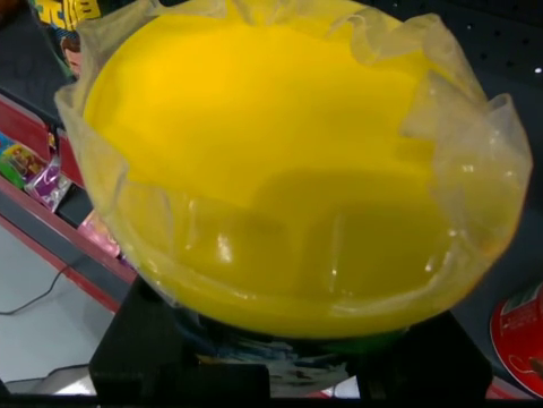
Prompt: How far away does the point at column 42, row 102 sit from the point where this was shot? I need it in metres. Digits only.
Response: 0.350

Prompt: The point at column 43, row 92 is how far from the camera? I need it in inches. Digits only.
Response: 14.1

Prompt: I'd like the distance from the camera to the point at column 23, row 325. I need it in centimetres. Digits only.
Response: 110.3

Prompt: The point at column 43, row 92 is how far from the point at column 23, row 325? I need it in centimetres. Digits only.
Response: 104.4

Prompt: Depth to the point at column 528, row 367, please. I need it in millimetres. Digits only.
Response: 226

